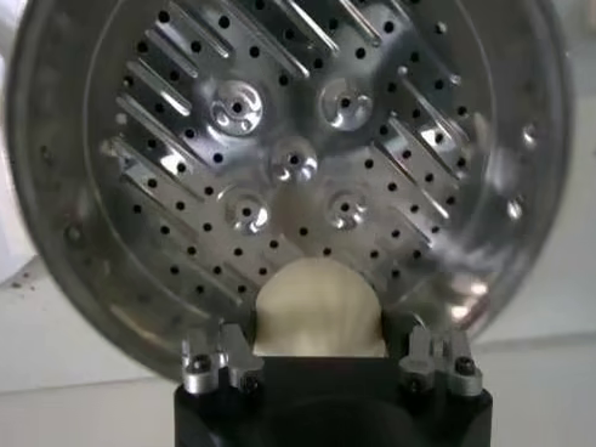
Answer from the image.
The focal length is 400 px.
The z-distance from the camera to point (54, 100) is 217 millimeters.
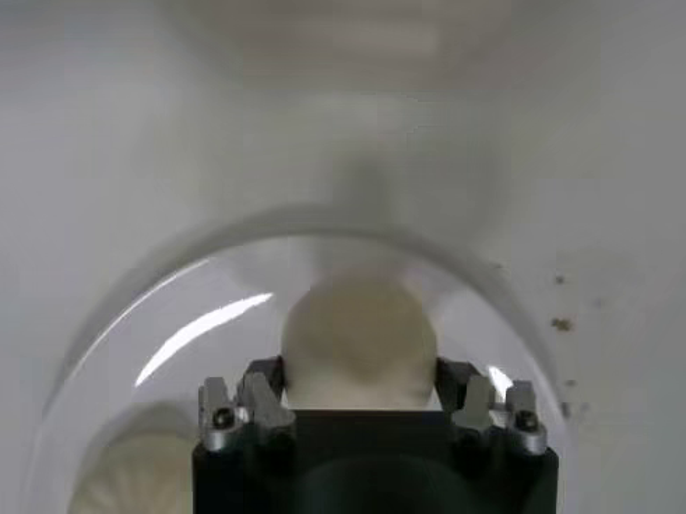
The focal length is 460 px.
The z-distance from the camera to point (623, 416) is 311 millimeters.
